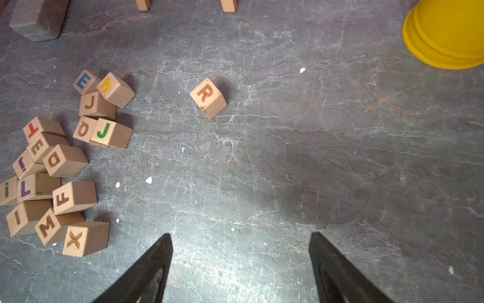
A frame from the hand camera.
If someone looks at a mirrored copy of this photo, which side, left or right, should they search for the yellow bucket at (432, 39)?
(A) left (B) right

A

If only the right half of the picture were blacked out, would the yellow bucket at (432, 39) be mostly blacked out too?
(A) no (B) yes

B

